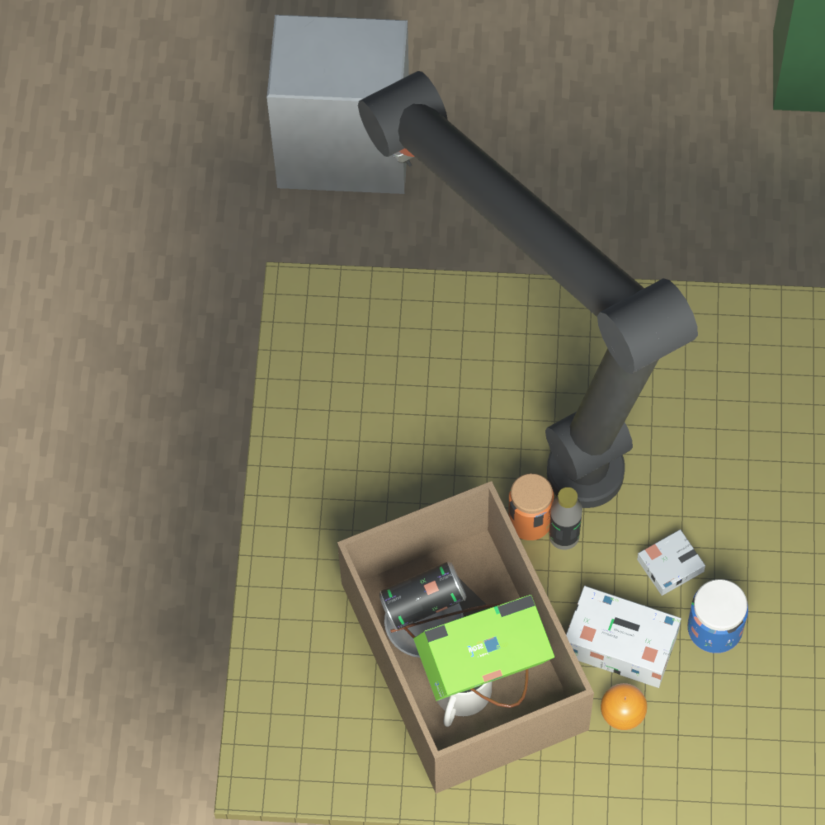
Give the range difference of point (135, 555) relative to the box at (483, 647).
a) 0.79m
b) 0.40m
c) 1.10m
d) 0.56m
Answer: c)
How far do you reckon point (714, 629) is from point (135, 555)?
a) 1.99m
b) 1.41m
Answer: b)
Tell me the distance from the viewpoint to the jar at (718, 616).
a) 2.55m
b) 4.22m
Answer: b)
